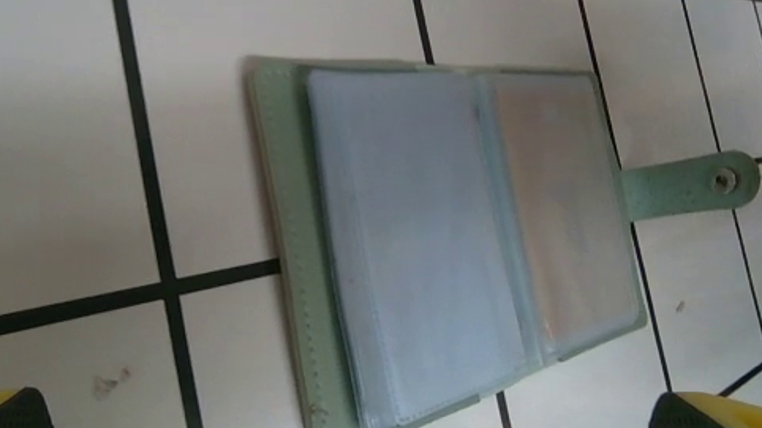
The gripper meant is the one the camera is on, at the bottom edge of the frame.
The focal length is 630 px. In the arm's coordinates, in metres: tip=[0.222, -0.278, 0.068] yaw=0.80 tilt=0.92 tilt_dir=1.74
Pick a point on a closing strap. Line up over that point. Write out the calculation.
Closing strap: pixel (691, 185)
Going straight down, the gripper lands at: (185, 394)
Error right in the picture ≈ 0.190 m
Error up in the picture ≈ 0.071 m
Picture right, in the arm's axes = (cos(yaw), sin(yaw)) = (cos(0.80), sin(0.80)) = (0.697, 0.717)
Picture up, in the arm's axes = (-sin(yaw), cos(yaw)) = (-0.717, 0.697)
Move = error right · picture right + error up · picture up = 0.190 · (0.697, 0.717) + 0.071 · (-0.717, 0.697) = (0.082, 0.186) m
Target = tip + move = (0.222, -0.278) + (0.082, 0.186) = (0.304, -0.092) m
Distance to move = √(0.082² + 0.186²) = 0.203 m
Lined up already (within 0.02 m)? 0.203 ≥ 0.02, so no
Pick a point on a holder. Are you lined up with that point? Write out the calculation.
Holder: pixel (470, 253)
Going straight down, the gripper lands at: (185, 394)
Error right in the picture ≈ 0.085 m
Error up in the picture ≈ 0.038 m
Picture right, in the arm's axes = (cos(yaw), sin(yaw)) = (cos(0.80), sin(0.80)) = (0.697, 0.717)
Picture up, in the arm's axes = (-sin(yaw), cos(yaw)) = (-0.717, 0.697)
Move = error right · picture right + error up · picture up = 0.085 · (0.697, 0.717) + 0.038 · (-0.717, 0.697) = (0.032, 0.087) m
Target = tip + move = (0.222, -0.278) + (0.032, 0.087) = (0.254, -0.191) m
Distance to move = √(0.032² + 0.087²) = 0.093 m
Lined up (within 0.02 m)? 0.093 ≥ 0.02, so no
